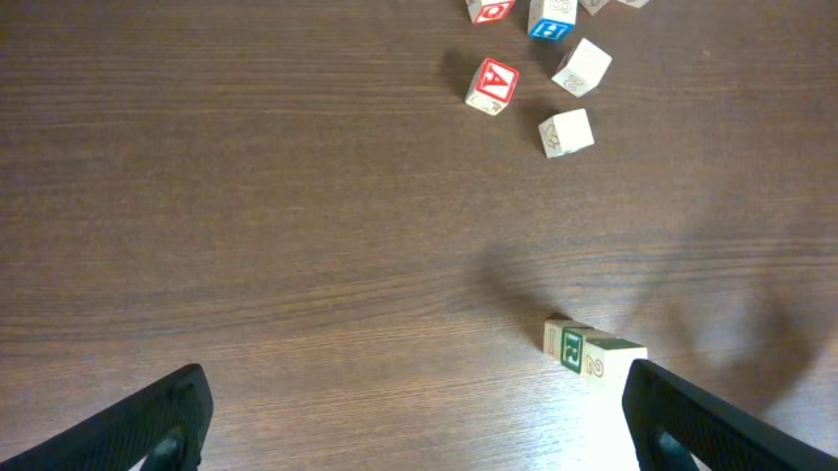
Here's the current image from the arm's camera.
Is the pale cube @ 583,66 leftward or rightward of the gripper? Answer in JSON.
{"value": "right"}
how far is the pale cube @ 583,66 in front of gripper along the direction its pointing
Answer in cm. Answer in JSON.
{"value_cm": 31}
